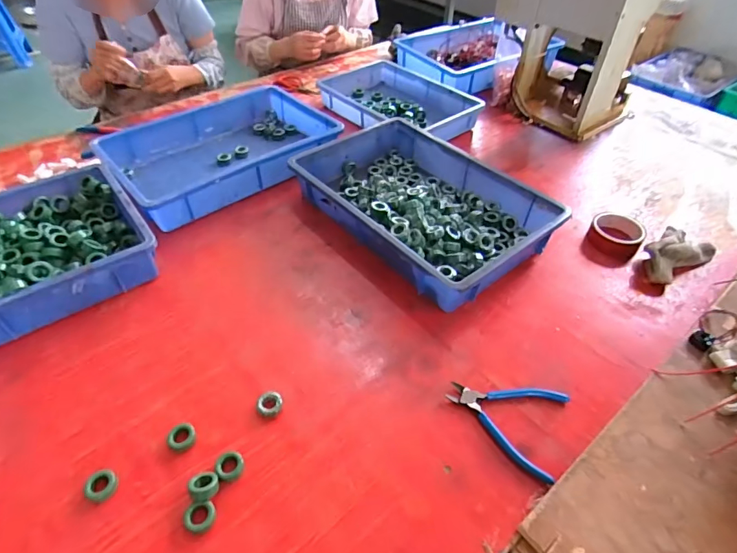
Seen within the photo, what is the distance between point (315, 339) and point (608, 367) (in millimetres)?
408

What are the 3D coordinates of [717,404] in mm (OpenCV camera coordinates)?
(439, 160, 543)

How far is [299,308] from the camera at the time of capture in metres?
0.656

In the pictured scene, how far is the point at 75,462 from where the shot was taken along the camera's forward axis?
0.496m

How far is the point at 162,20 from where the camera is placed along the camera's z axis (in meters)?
1.219

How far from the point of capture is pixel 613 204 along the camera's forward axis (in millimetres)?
868

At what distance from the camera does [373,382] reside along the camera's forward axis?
575mm

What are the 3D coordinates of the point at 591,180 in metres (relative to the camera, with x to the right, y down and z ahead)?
(0.479, -0.206, 0.930)

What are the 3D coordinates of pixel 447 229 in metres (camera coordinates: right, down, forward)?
(0.131, -0.078, 0.721)

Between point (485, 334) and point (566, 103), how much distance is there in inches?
33.48

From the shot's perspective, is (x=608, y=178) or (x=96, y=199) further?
(x=608, y=178)

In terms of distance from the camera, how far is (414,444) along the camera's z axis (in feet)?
1.710

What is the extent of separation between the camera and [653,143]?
1035mm

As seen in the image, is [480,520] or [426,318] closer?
[480,520]

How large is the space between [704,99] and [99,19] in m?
2.535

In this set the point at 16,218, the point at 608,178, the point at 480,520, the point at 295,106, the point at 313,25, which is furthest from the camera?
the point at 313,25

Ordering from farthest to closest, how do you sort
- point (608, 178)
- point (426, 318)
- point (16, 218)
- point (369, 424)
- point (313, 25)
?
point (313, 25)
point (608, 178)
point (16, 218)
point (426, 318)
point (369, 424)

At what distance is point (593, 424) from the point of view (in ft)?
1.756

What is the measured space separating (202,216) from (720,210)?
1008 millimetres

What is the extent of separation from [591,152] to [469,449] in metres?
0.819

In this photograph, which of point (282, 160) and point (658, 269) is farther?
point (282, 160)

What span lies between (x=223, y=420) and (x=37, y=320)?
322 millimetres

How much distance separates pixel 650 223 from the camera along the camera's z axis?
819 millimetres
